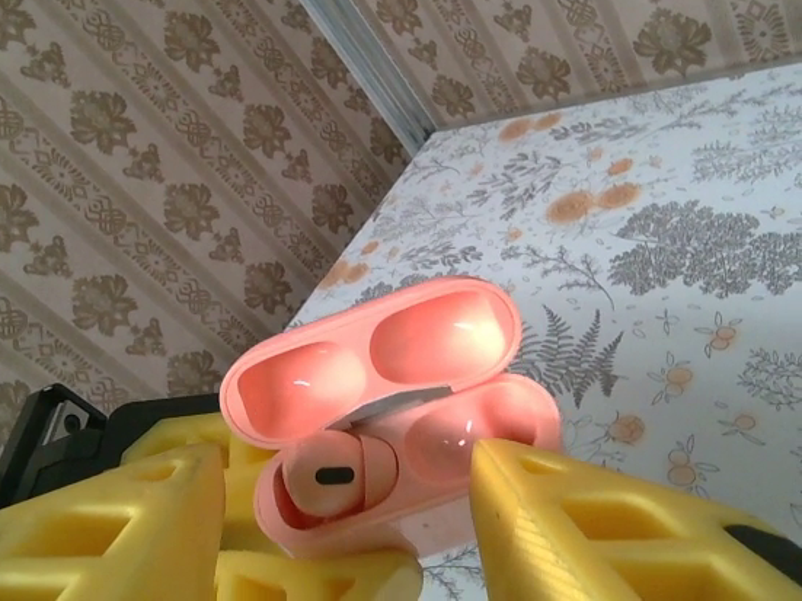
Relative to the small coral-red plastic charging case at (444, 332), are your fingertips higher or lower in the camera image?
The fingertips are lower in the camera image.

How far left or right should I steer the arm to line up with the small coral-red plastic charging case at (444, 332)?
About 1.9 centimetres right.

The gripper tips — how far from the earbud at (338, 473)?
The fingertips are 1.5 centimetres from the earbud at (338, 473).

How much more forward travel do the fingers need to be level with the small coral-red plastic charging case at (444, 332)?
The small coral-red plastic charging case at (444, 332) is 2.2 centimetres ahead.

